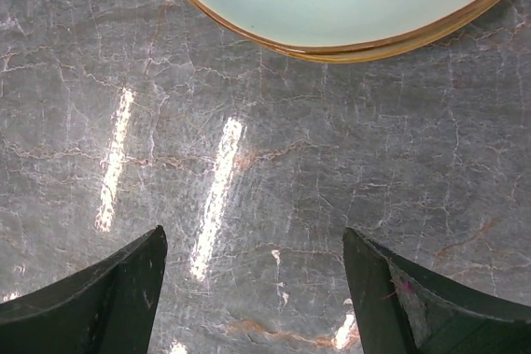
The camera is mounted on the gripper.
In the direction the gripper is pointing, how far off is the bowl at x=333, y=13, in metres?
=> 0.068
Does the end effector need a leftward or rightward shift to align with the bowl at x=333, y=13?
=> right
